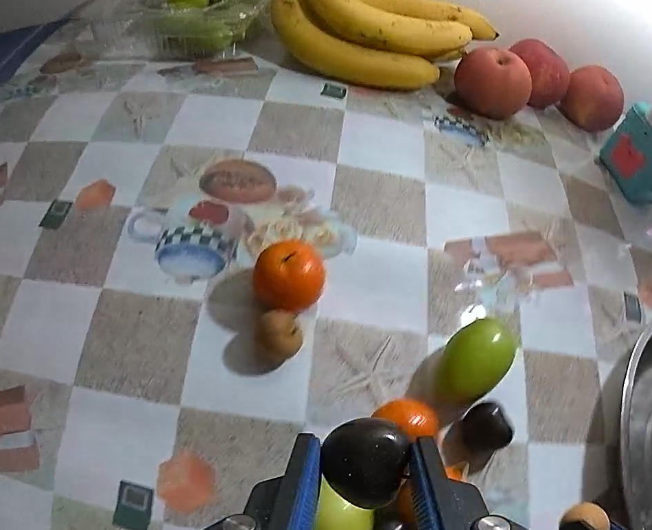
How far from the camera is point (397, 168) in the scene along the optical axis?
31.0 centimetres

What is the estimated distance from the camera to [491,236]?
0.289 m

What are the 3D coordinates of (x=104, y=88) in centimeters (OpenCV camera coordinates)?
(-20.5, -17.1, 33.0)

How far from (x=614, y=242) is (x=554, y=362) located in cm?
15.2

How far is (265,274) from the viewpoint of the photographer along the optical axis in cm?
21.8

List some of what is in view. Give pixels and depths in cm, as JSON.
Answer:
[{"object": "dark plum", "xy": [362, 461], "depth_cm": 10.8}, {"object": "tablecloth", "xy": [134, 347], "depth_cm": 21.6}]

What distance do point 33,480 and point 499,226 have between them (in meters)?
0.348

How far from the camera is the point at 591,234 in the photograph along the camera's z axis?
309mm

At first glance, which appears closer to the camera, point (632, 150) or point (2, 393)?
point (2, 393)

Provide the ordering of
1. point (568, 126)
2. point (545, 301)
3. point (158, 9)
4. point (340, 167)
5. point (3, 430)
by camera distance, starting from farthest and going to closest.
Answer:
point (568, 126), point (158, 9), point (340, 167), point (545, 301), point (3, 430)

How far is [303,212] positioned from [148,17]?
0.909 feet

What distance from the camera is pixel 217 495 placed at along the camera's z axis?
0.593 ft

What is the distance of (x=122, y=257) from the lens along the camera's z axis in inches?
9.66

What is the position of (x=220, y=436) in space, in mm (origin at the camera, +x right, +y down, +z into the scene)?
(-55, 85, 197)

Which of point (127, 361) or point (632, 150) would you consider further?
point (632, 150)

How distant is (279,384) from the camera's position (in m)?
0.216

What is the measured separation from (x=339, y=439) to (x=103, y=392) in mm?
154

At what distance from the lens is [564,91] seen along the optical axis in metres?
0.383
